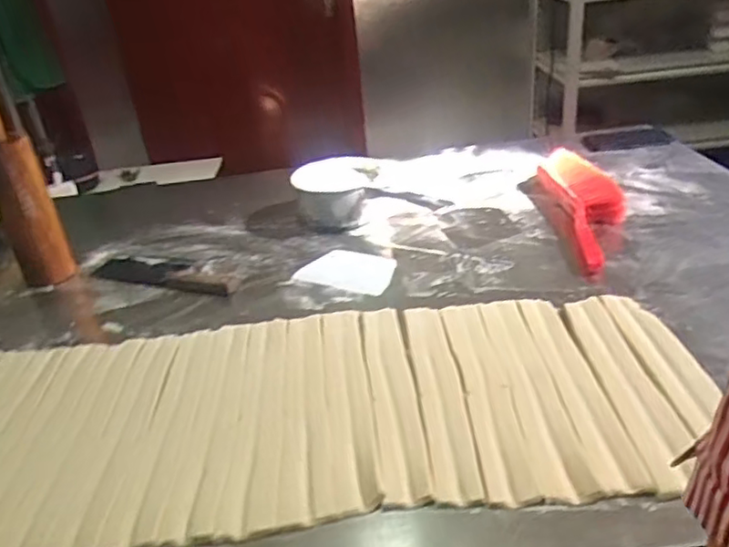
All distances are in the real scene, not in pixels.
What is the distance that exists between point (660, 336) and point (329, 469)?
0.42 m

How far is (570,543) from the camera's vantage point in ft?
1.71

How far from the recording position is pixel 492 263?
957 millimetres

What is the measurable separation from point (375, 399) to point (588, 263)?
419 mm

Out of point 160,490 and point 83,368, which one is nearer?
point 160,490

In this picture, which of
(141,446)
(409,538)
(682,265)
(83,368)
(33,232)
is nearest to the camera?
(409,538)

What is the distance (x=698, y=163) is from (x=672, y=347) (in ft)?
2.15

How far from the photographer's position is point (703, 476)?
0.36m

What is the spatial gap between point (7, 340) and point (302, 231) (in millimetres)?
491

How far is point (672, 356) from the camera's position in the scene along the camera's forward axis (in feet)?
2.35

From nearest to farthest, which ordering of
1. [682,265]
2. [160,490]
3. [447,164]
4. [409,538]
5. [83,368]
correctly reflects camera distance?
1. [409,538]
2. [160,490]
3. [83,368]
4. [682,265]
5. [447,164]

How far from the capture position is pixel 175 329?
2.865ft

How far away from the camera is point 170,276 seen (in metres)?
1.01

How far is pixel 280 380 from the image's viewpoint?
76.1 centimetres

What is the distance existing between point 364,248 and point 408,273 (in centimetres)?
10.6

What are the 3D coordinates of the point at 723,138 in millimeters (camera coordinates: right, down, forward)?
(1373, -519, 2442)

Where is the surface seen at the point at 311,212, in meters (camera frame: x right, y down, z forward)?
(-0.093, -0.105, 1.086)

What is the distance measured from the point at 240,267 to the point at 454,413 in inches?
18.88

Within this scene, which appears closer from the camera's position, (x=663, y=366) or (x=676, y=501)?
(x=676, y=501)

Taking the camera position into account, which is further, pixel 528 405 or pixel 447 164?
pixel 447 164

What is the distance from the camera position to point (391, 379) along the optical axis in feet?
2.42

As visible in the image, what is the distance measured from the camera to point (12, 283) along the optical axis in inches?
42.31

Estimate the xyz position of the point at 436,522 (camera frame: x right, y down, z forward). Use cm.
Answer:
(6.2, 21.6, 54.6)
